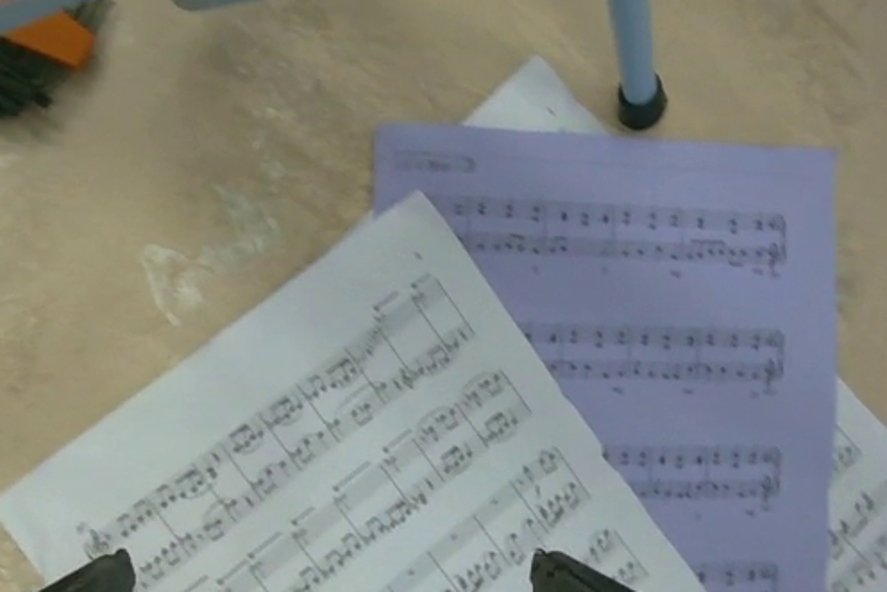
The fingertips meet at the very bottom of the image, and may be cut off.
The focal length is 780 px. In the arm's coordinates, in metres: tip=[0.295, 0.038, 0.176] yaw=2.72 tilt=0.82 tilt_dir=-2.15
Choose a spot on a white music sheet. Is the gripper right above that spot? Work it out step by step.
White music sheet: pixel (333, 482)
Spot straight below the gripper: (266, 505)
Error right in the image ≈ 0.027 m
Error up in the image ≈ 0.009 m
Image right, in the arm's axes = (cos(yaw), sin(yaw)) = (cos(2.72), sin(2.72)) = (-0.912, 0.409)
Image up, in the arm's axes = (-sin(yaw), cos(yaw)) = (-0.409, -0.912)
Move = error right × image right + error up × image up = 0.027 × (-0.912, 0.409) + 0.009 × (-0.409, -0.912) = (-0.028, 0.003) m
Target = tip + move = (0.295, 0.038) + (-0.028, 0.003) = (0.267, 0.041) m
Distance to move = √((-0.028)² + 0.003²) = 0.028 m
Lined up (within 0.02 m)? 0.028 ≥ 0.02, so no
